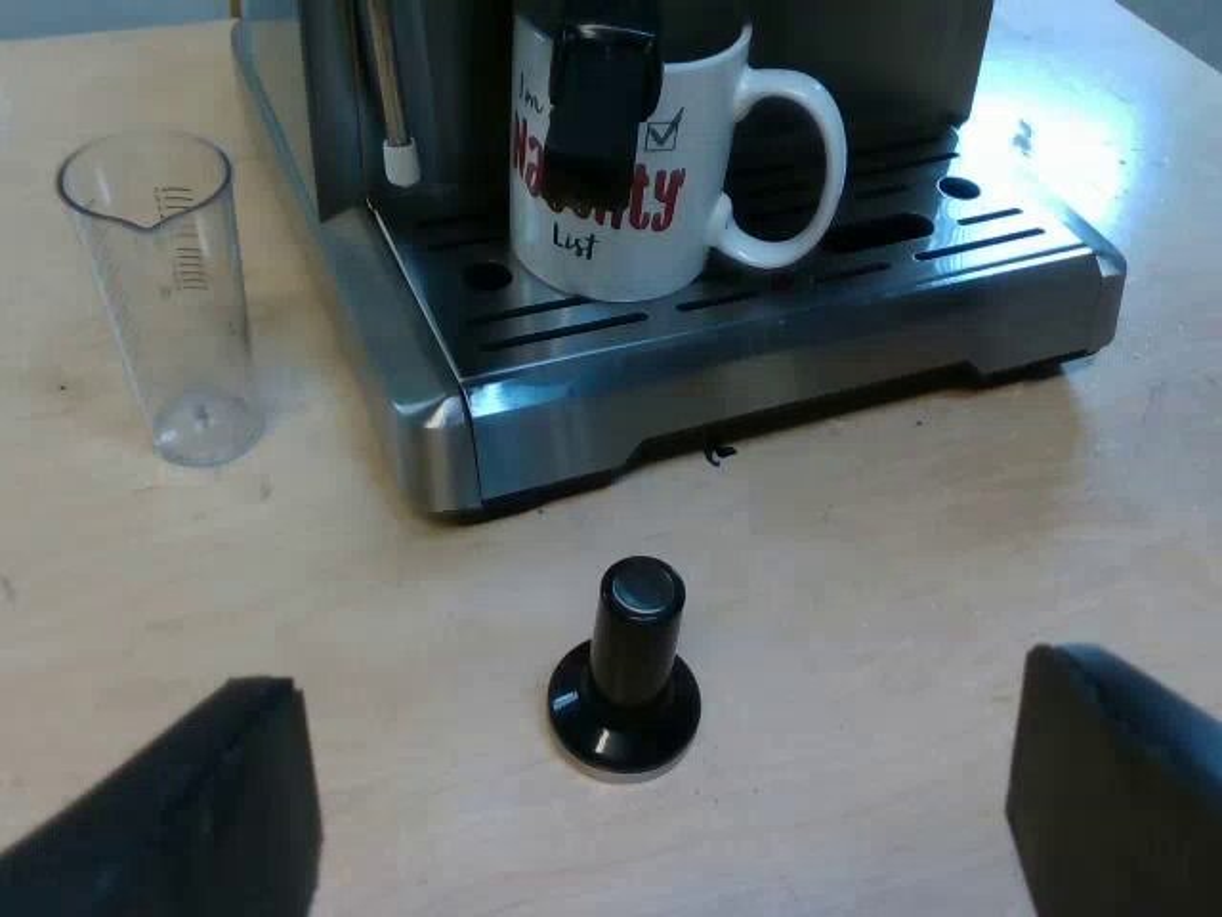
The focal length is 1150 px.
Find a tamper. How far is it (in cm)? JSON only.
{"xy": [631, 660], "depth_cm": 33.6}
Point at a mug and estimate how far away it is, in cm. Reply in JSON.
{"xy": [697, 232], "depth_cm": 42.7}
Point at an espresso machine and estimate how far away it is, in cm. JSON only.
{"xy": [413, 402], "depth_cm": 39.4}
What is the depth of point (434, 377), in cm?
39.9
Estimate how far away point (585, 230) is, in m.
0.412
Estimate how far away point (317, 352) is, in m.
0.483
